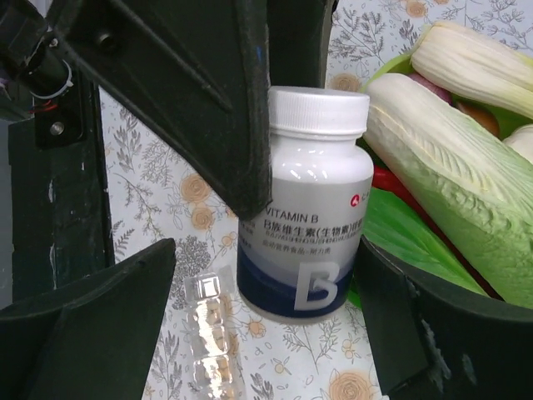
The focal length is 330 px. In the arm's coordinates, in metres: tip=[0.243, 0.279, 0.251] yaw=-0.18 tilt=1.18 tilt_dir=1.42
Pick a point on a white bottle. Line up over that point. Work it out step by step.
White bottle: at (298, 246)
Spot straight below the gripper: (263, 245)
Gap right in the image ≈ 0.014 m
Gap up in the image ≈ -0.007 m
Image right, in the arm's axes = (cos(yaw), sin(yaw)) = (cos(-0.18), sin(-0.18)) = (0.984, -0.179)
Image up, in the arm's axes = (-sin(yaw), cos(yaw)) = (0.179, 0.984)
Move = gap right · image right + gap up · image up = 0.014 · (0.984, -0.179) + (-0.007) · (0.179, 0.984) = (0.013, -0.009) m
Goal = tip + move = (0.243, 0.279) + (0.013, -0.009) = (0.256, 0.270) m
Length of the move = √(0.013² + (-0.009)²) = 0.016 m
Lined up before the move (within 0.02 m)? 0.016 < 0.02, so yes
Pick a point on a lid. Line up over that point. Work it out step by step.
Lid: at (304, 110)
Spot straight below the gripper: (263, 245)
Gap right in the image ≈ 0.018 m
Gap up in the image ≈ 0.031 m
Image right, in the arm's axes = (cos(yaw), sin(yaw)) = (cos(-0.18), sin(-0.18)) = (0.984, -0.179)
Image up, in the arm's axes = (-sin(yaw), cos(yaw)) = (0.179, 0.984)
Move = gap right · image right + gap up · image up = 0.018 · (0.984, -0.179) + 0.031 · (0.179, 0.984) = (0.023, 0.027) m
Goal = tip + move = (0.243, 0.279) + (0.023, 0.027) = (0.266, 0.306) m
Length of the move = √(0.023² + 0.027²) = 0.035 m
Lined up before the move (within 0.02 m)? 0.035 ≥ 0.02, so no
